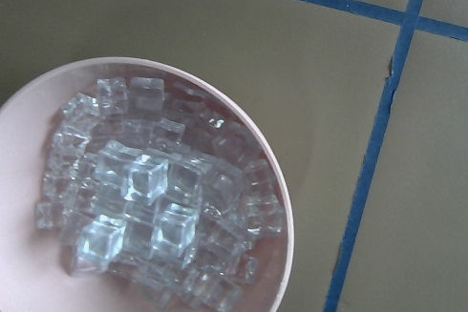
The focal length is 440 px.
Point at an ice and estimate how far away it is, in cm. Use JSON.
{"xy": [113, 97], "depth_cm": 29.7}
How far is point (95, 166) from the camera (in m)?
0.31
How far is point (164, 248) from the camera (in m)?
0.30
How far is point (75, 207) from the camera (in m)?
0.31
